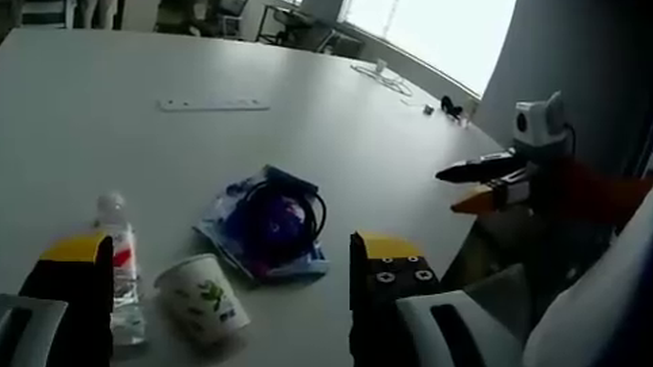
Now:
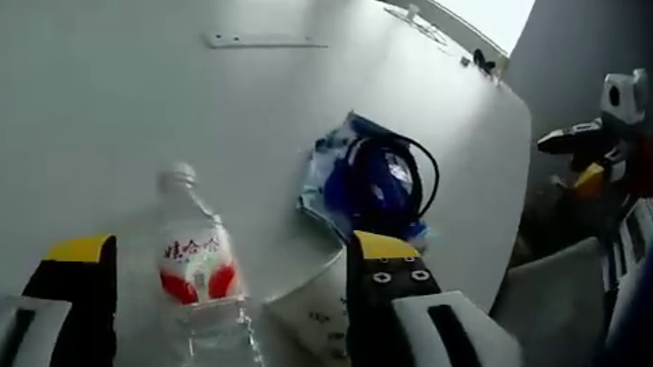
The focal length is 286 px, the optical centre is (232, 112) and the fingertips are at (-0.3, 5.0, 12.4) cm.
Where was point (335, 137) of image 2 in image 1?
[247, 183]
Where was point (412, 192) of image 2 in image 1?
[305, 227]
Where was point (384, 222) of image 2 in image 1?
[279, 249]
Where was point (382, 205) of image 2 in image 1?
[277, 235]
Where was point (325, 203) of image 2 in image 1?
[223, 231]
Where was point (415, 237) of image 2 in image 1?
[312, 262]
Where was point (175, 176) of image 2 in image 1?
[109, 200]
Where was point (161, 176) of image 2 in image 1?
[100, 199]
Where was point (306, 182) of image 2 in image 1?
[209, 214]
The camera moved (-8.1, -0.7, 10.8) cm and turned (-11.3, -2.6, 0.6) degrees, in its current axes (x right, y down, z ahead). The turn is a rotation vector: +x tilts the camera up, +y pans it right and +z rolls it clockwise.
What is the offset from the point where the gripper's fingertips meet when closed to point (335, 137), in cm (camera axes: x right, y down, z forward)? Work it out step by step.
Match in image 1: (247, 183)
Lens distortion: small
Corrected for the turn = (247, 183) rotated by (11.3, 2.6, -0.6) degrees = (260, 125)
Disparity in x = 260 - 335 = -75 px
Pixels from centre = 260 - 232 = 28 px
Depth = (focal length · move right - pixels from centre · move ahead) / disparity = (286 · (-8.1) - 28 · 10.8) / (-75) = (-2316.6 - 302.4) / (-75) = -2619 / (-75) = 34.9 cm
Right of the camera ≈ 13.2 cm
Down from the camera ≈ 3.1 cm
From the fingertips = (right, down, depth) - fingertips = (13.2, 3.1, 34.9) - (-0.3, 5.0, 12.4) = (13.5, -1.9, 22.5) cm
Between the fingers? no
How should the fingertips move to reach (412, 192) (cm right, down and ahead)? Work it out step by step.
Match in image 1: (305, 227)
Lens distortion: too large to triangulate
Depth ≈ 25.3 cm
Right of the camera ≈ 19.3 cm
Down from the camera ≈ 8.6 cm
From the fingertips = (right, down, depth) - fingertips = (19.3, 8.6, 25.3) - (-0.3, 5.0, 12.4) = (19.6, 3.6, 12.9) cm
Between the fingers? no
